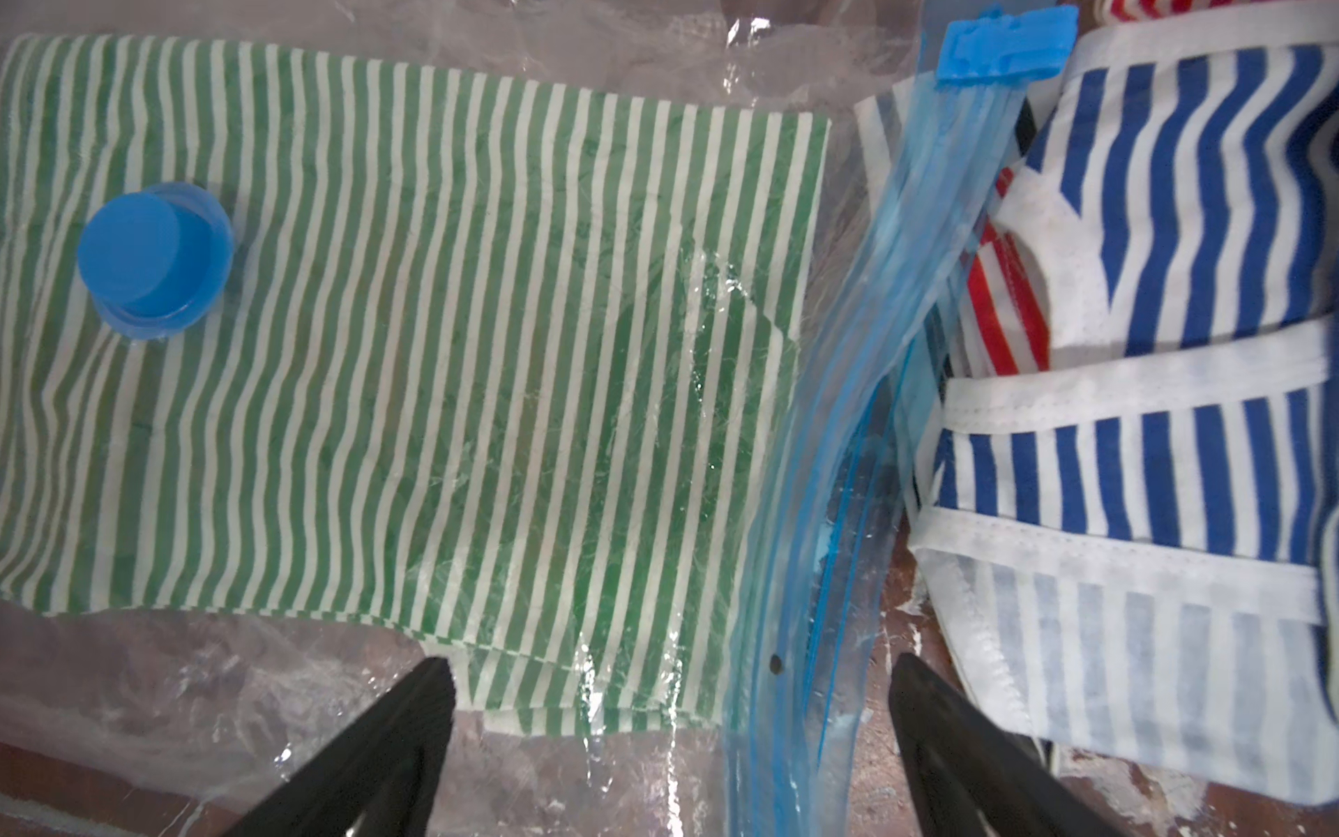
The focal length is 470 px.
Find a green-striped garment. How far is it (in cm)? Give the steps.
Location: (436, 347)
Edge pixels: (351, 621), (422, 66)
Size in the image = √((422 - 351)² + (621 - 66)²) = 560 px
True size ≈ 19.1 cm
Depth = focal length × true size / size in the image = 470 × 19.1 / 560 = 16.0 cm
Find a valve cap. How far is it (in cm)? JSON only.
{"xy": [151, 261], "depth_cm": 15.4}
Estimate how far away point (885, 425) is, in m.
0.161
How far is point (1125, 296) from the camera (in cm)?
11.3
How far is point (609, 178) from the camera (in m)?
0.170
